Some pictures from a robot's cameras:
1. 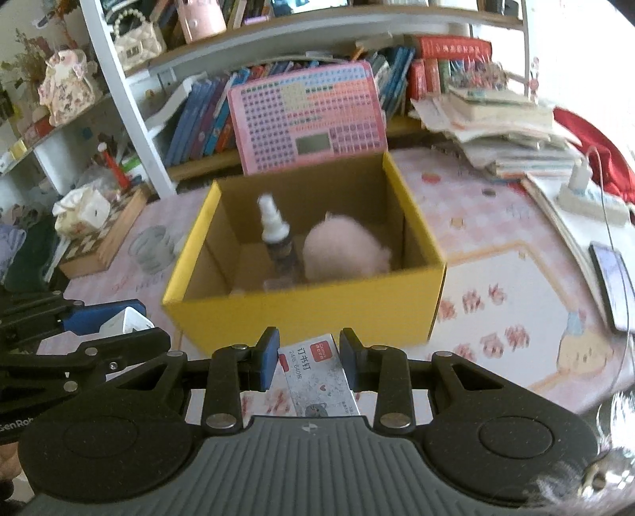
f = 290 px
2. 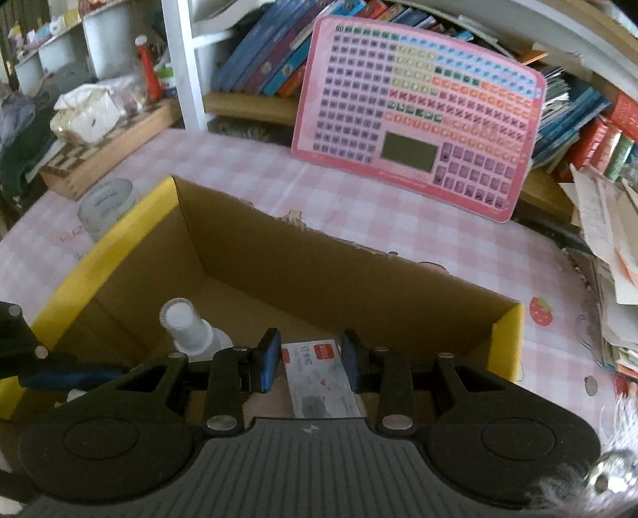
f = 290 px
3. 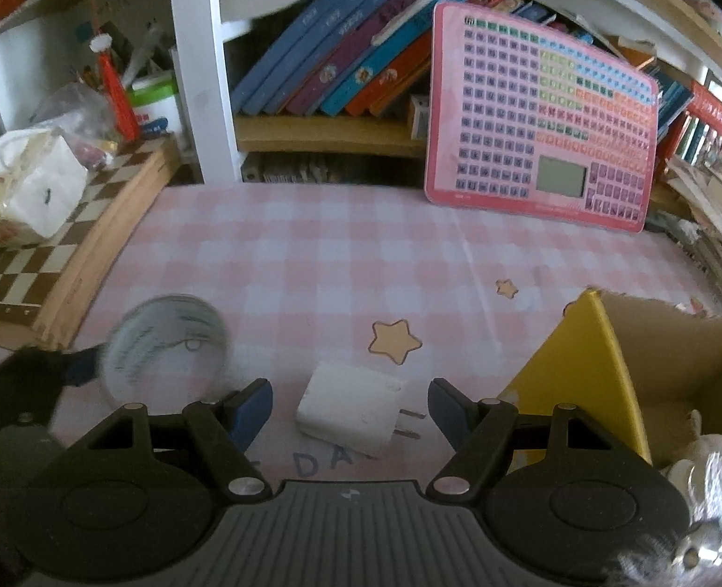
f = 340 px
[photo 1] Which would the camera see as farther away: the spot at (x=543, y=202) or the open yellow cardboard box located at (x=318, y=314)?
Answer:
the spot at (x=543, y=202)
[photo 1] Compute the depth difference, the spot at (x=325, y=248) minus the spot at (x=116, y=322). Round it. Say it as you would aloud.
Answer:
eighteen centimetres
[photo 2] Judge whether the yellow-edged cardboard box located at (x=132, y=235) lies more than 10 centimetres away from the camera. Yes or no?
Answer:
yes
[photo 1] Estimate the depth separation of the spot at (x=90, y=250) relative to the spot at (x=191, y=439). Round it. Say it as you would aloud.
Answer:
forty-four centimetres
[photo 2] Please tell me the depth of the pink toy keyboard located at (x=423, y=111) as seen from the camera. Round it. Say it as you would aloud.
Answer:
thirty-one centimetres
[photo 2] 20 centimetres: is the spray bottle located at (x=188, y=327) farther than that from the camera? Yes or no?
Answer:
no
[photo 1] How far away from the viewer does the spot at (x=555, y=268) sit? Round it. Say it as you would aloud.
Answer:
thirty-one centimetres
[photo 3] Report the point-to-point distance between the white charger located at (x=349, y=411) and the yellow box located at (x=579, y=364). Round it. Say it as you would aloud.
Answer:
eleven centimetres
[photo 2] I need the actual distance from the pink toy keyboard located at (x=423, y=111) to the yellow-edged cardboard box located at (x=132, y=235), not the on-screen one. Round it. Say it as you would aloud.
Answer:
thirty-four centimetres
